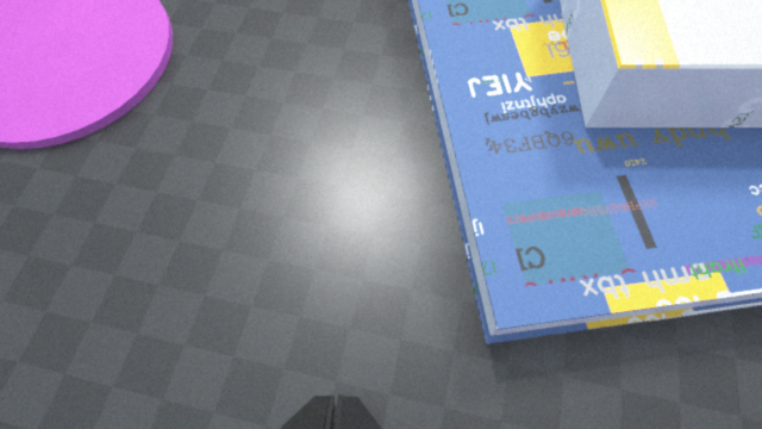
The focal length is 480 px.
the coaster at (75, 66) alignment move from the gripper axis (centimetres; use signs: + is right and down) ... -11, -8
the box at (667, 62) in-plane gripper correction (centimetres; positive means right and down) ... +9, -8
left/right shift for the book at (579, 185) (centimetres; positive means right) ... +7
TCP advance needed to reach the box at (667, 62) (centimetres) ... 3
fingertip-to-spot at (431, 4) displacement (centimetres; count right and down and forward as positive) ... +3, -10, +9
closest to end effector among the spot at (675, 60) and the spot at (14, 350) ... spot at (14, 350)
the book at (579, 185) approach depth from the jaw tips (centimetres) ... 3
